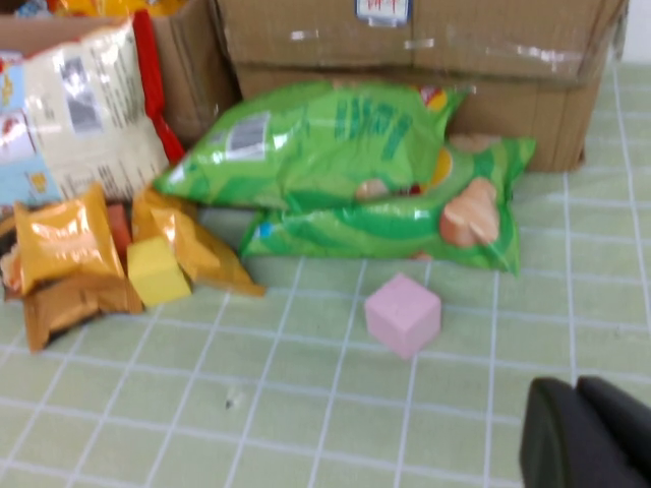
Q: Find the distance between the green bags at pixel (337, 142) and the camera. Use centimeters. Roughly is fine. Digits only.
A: 40
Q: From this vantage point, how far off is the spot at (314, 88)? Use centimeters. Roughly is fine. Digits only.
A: 43
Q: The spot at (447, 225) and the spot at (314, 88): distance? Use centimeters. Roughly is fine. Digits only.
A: 13
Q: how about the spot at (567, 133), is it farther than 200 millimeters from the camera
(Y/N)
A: Y.
